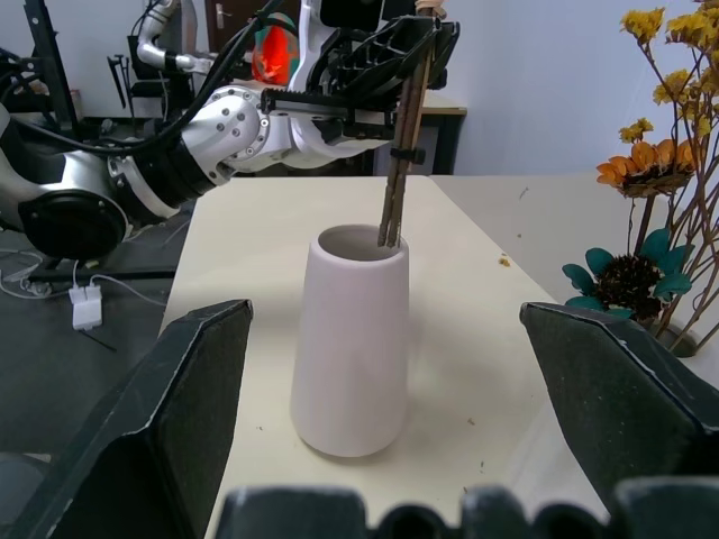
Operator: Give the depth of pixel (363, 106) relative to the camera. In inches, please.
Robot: 9.6 in
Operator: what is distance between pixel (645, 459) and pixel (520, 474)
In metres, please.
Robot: 0.266 m
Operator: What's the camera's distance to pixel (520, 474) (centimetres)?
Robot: 29.6 cm
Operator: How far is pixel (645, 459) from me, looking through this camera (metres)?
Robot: 0.065 m
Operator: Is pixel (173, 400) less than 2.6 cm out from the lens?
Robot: no
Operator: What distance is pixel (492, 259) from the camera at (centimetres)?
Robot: 56.5 cm
